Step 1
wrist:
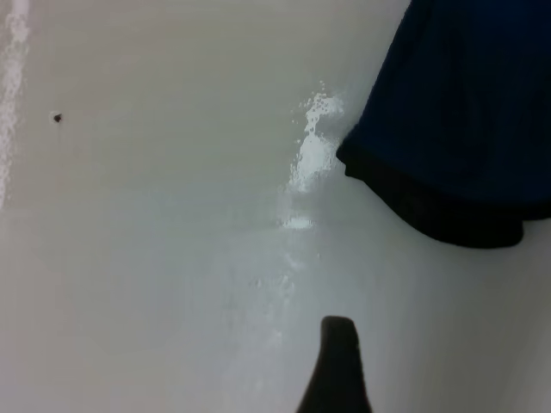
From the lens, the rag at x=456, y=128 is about 238 millimetres away.
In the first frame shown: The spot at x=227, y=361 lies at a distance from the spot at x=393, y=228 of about 109 millimetres.
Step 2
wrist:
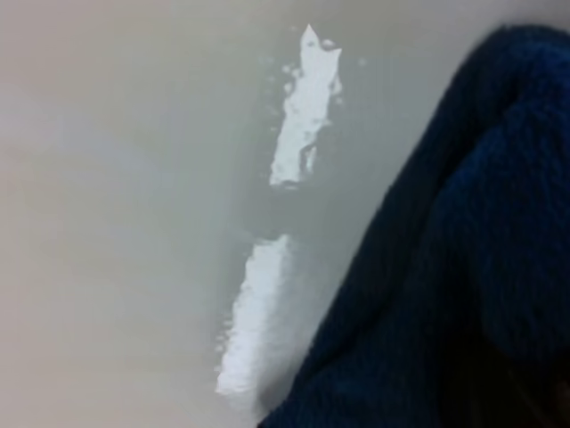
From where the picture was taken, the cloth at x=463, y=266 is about 111 millimetres away.
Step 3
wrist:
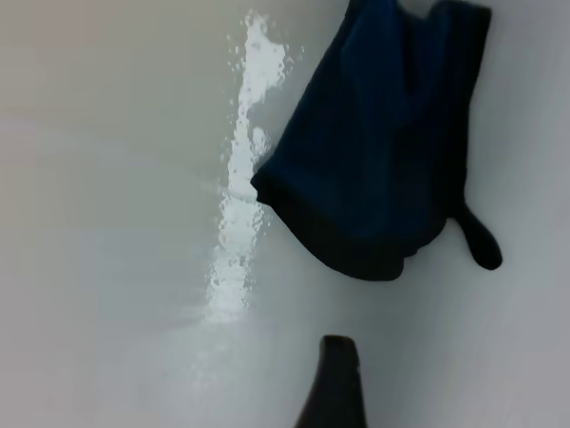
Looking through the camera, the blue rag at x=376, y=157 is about 279 millimetres away.
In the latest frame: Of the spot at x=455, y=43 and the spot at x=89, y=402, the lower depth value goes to the spot at x=455, y=43.
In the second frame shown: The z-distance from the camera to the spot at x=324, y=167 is 118 millimetres.
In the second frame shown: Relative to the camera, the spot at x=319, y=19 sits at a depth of 108 millimetres.
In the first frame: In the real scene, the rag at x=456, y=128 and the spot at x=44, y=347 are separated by 236 millimetres, point to point.
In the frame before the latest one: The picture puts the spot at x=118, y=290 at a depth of 133 millimetres.
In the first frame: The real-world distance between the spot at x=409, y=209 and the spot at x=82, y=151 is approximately 166 millimetres.
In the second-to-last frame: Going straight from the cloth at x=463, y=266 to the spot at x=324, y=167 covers 35 millimetres.
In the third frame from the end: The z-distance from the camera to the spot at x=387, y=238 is 259 millimetres.
